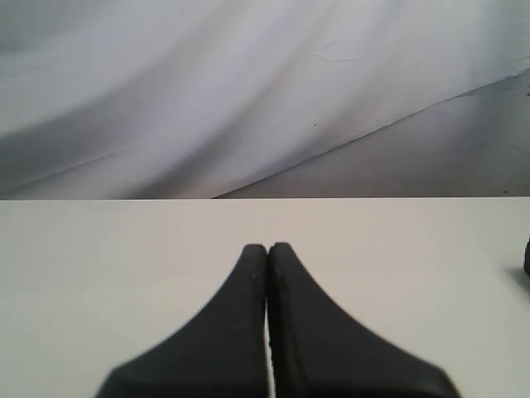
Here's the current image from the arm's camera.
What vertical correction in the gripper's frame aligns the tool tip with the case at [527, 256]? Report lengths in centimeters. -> down 16.1 cm
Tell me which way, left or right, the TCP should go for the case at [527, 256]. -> right
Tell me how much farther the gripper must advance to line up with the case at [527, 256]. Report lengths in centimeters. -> 28.8 cm
